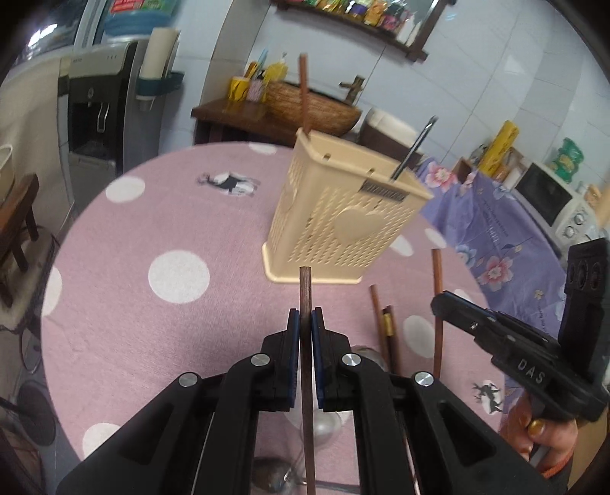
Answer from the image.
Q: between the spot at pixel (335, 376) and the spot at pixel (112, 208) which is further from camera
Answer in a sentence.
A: The more distant is the spot at pixel (112, 208).
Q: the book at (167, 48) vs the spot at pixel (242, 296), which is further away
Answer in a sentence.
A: This photo doesn't show any book.
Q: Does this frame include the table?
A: Yep.
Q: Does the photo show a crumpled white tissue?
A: Nope.
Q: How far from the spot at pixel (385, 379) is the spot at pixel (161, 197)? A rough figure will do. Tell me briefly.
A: ~35 centimetres
